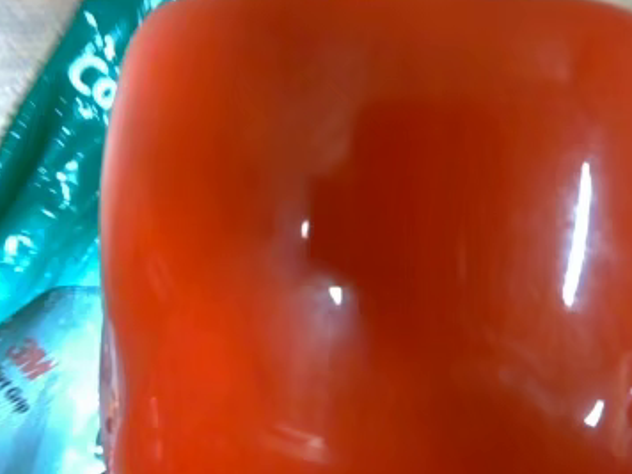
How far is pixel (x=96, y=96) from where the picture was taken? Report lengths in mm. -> about 174 mm
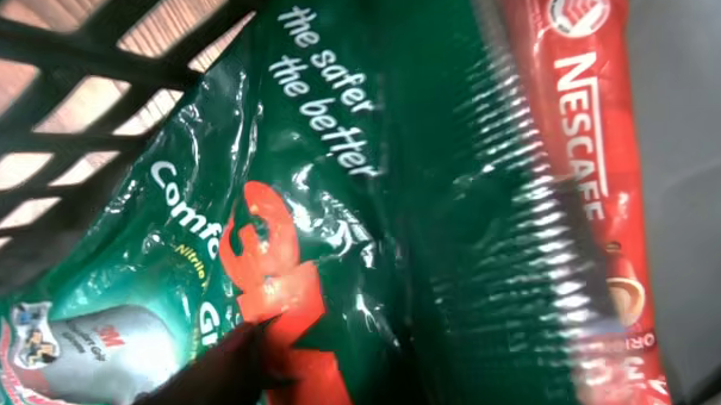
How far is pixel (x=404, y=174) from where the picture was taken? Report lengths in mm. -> about 73 mm
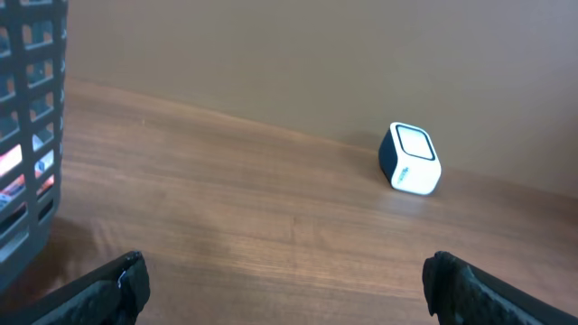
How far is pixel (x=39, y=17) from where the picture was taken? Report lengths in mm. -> about 162 mm
